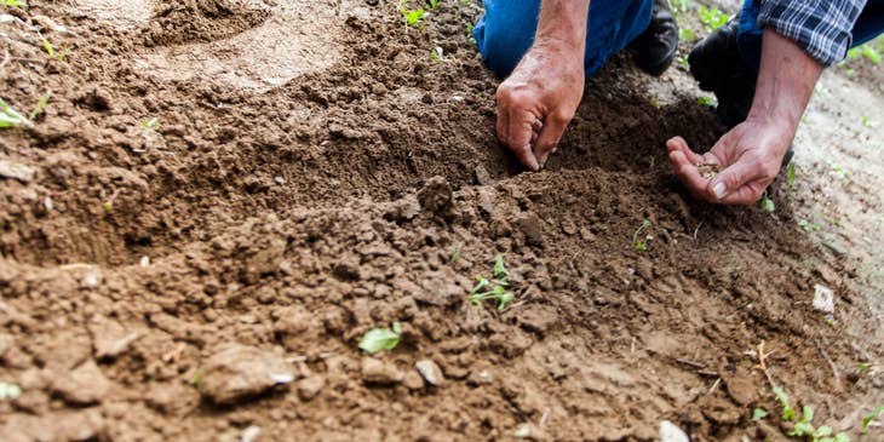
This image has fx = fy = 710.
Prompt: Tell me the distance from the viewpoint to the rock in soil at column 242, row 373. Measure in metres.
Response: Maybe 0.720 metres.

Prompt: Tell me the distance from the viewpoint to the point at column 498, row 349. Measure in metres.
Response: Maybe 0.826 metres.

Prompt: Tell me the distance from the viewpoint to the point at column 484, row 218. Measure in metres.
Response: Maybe 0.966 metres.

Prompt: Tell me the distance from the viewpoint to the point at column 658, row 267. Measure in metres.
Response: Maybe 1.000 metres.

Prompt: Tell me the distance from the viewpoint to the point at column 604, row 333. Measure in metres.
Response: Maybe 0.894 metres.

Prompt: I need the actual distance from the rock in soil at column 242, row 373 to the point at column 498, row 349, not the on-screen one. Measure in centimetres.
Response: Somewhere around 28.8 centimetres.

